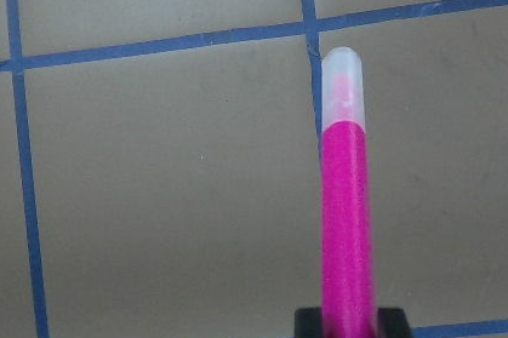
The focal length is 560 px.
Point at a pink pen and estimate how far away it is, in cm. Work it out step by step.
Pixel: (347, 247)
Edges: (323, 241), (370, 239)
Size in the image = sqrt((370 - 323)**2 + (241 - 239)**2) = 47 px
True size ~ 1.4 cm
Depth = focal length * true size / size in the image = 560 * 1.4 / 47 = 16.7 cm
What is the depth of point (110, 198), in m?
0.446
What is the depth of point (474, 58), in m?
0.419
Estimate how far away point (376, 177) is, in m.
0.424
